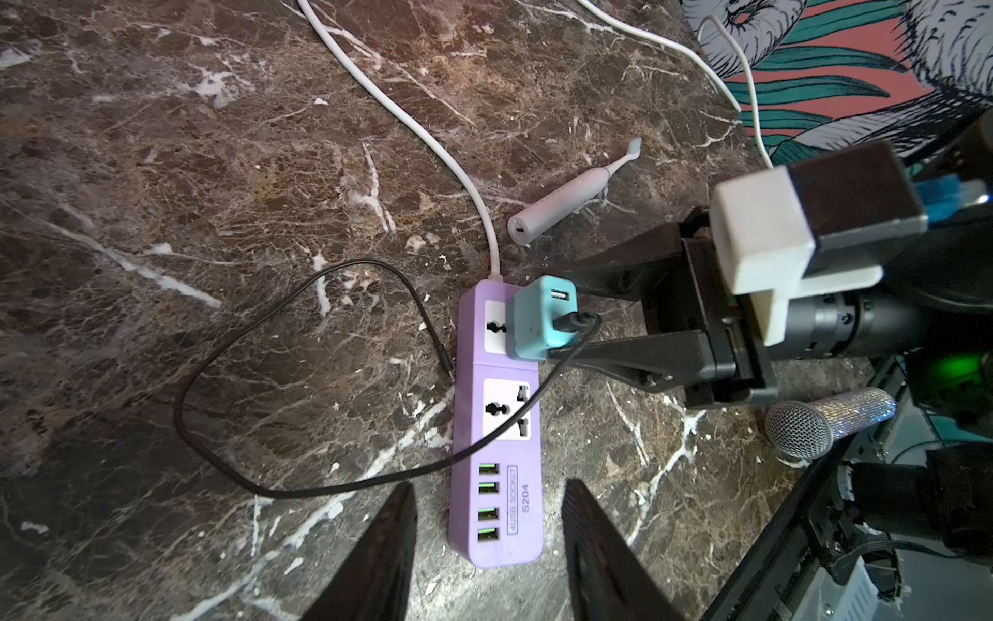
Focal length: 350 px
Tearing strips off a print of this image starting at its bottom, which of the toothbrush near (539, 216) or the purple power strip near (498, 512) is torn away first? the purple power strip
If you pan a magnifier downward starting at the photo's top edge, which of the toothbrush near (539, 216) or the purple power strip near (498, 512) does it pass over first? the toothbrush
